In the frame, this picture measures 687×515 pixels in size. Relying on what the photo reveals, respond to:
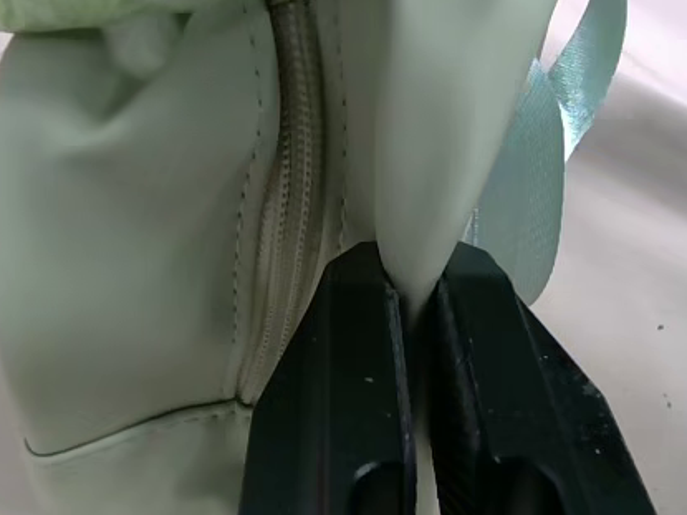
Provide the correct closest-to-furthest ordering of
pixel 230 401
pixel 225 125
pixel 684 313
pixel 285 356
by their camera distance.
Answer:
pixel 285 356
pixel 225 125
pixel 230 401
pixel 684 313

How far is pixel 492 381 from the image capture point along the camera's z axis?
65 mm

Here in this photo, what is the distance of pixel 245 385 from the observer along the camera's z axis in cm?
11.0

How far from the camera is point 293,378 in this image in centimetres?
6.6

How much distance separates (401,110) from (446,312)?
23 mm

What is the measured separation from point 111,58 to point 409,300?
4.9 cm

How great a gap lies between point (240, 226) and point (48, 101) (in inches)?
1.24

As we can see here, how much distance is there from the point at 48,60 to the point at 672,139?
33.7cm

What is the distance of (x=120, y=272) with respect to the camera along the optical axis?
0.097 meters

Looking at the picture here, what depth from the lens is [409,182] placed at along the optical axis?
75 mm

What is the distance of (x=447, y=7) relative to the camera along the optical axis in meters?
0.069

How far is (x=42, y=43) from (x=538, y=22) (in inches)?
2.44

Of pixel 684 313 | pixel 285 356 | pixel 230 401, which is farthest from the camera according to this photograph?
pixel 684 313

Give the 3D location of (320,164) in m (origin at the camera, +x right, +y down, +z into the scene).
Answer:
(-0.003, -0.014, 0.095)

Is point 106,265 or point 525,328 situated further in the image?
point 106,265

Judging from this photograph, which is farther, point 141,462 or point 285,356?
point 141,462

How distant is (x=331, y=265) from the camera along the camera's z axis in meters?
0.080

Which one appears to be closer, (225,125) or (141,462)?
(225,125)

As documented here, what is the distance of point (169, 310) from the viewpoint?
0.102m

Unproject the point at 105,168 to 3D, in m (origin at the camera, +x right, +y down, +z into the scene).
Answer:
(-0.033, -0.013, 0.090)

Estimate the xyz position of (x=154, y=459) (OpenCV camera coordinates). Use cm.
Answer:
(-3.4, 3.6, 11.9)

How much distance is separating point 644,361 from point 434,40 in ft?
0.699

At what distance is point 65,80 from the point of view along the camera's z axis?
84mm
